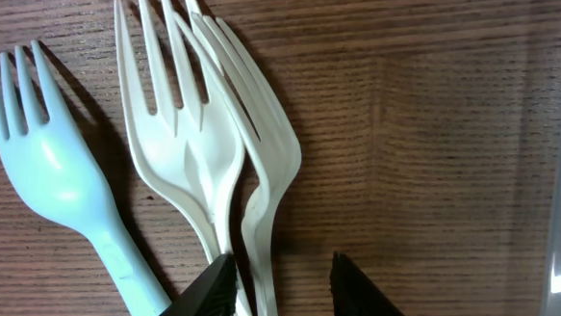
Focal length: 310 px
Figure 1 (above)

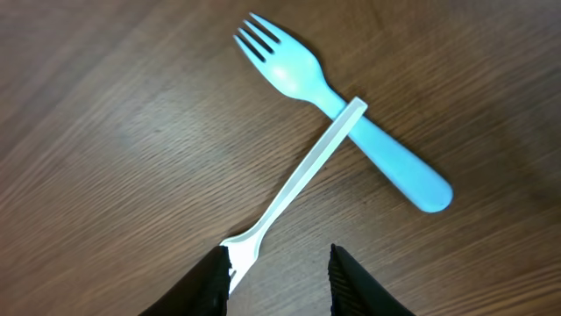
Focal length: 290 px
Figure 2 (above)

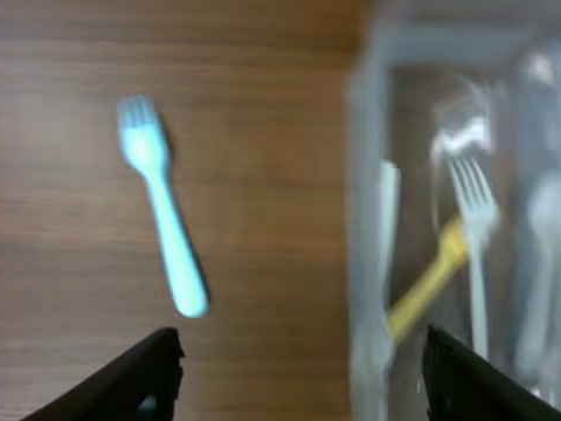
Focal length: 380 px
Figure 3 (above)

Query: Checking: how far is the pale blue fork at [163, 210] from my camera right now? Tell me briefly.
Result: I'd estimate 27.2 cm.
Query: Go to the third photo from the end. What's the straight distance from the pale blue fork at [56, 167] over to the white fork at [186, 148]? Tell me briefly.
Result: My estimate is 3.7 cm.
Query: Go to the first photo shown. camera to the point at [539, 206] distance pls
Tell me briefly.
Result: Estimated at 9.6 cm.
